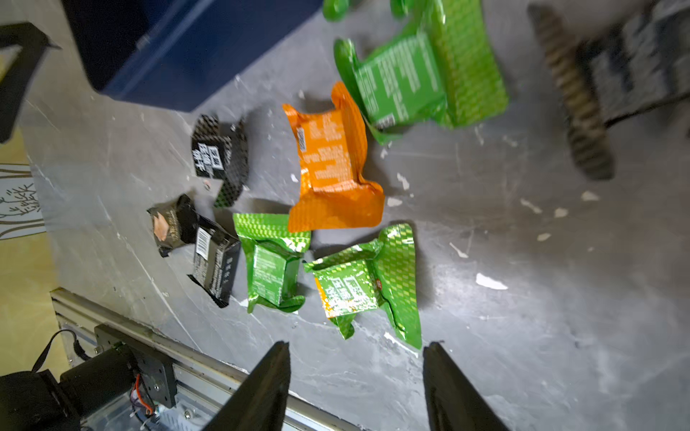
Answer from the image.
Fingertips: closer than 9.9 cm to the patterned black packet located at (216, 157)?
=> no
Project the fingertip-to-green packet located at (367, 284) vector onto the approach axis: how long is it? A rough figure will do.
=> 6 cm
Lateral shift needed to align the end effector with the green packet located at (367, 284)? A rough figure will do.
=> right: 1 cm
